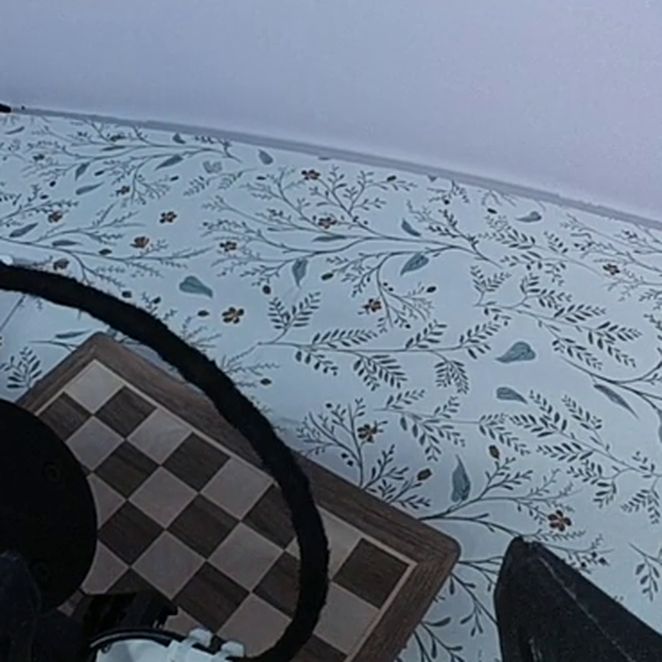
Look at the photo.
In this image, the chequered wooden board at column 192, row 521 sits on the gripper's left.
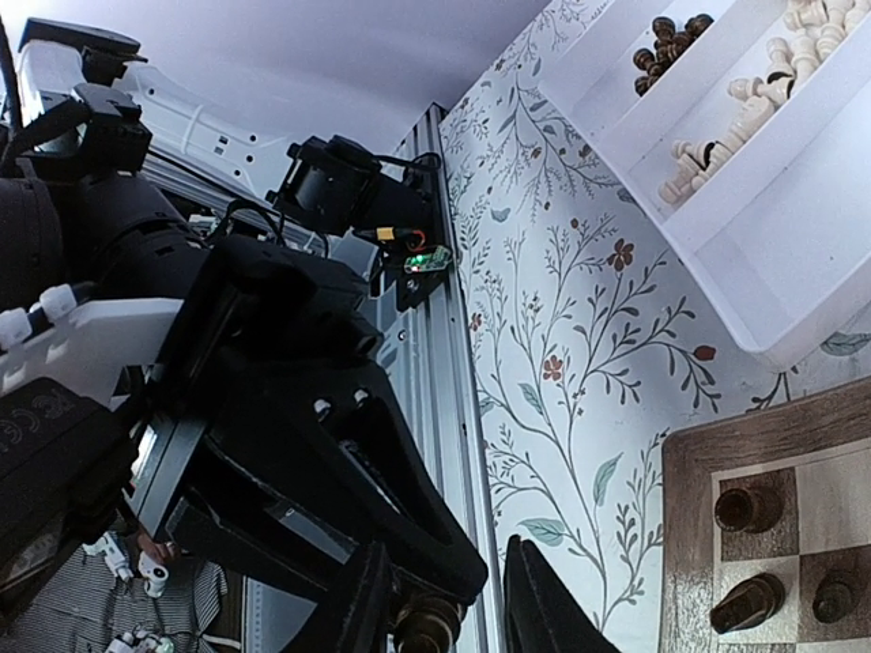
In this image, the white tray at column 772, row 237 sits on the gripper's right.
